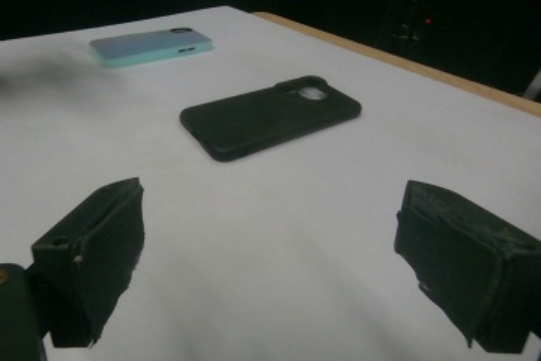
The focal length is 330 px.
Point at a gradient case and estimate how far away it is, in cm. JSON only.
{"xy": [148, 45], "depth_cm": 41.1}
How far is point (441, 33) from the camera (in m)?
1.693
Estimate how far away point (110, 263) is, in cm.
7.5
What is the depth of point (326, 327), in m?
0.159
